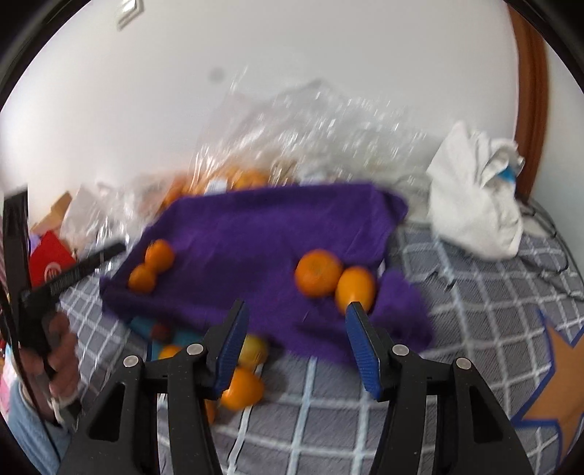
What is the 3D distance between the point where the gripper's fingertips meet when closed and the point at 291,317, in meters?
0.07

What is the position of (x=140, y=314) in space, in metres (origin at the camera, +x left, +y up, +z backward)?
(0.185, -0.078, -0.213)

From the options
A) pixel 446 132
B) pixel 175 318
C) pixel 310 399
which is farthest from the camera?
pixel 446 132

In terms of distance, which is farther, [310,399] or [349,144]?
[349,144]

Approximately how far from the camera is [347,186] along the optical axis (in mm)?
286

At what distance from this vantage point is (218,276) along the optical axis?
0.25 m

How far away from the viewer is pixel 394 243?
0.785 feet

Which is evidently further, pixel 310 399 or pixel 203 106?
pixel 203 106

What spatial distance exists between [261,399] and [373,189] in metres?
0.26

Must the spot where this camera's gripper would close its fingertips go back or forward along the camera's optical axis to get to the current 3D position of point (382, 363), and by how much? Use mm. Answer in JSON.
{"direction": "back", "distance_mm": 61}

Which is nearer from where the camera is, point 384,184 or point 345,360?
point 345,360

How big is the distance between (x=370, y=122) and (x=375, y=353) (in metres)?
0.36

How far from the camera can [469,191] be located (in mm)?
181

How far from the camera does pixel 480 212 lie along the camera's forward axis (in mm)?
169

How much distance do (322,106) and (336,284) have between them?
1.009ft

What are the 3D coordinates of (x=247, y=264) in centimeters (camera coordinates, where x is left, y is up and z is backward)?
(5.6, -1.9, -25.3)

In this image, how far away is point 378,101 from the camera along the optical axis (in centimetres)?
32.0

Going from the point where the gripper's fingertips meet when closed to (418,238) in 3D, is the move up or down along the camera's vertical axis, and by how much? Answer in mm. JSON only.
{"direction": "up", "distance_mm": 47}

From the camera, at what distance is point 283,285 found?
0.723 ft

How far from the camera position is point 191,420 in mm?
41

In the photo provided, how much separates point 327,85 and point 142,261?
412 mm

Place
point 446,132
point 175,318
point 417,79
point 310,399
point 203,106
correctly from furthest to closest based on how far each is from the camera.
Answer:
1. point 203,106
2. point 446,132
3. point 417,79
4. point 175,318
5. point 310,399

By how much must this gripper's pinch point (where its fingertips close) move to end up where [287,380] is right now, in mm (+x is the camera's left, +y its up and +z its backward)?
(8, -66, -24)

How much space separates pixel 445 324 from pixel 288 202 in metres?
0.25

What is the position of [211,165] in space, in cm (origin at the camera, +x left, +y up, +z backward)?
(16.7, 16.3, -40.4)

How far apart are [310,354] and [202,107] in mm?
468

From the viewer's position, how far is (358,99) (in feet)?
1.07
